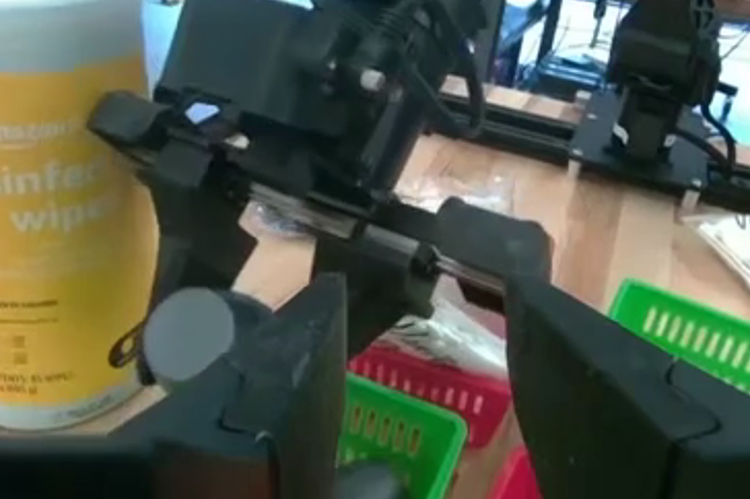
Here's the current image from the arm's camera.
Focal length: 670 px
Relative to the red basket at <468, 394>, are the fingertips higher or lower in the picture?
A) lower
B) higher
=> B
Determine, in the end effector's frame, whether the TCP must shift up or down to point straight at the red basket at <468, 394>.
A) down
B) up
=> A
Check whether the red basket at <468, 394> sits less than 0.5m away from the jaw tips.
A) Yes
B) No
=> A
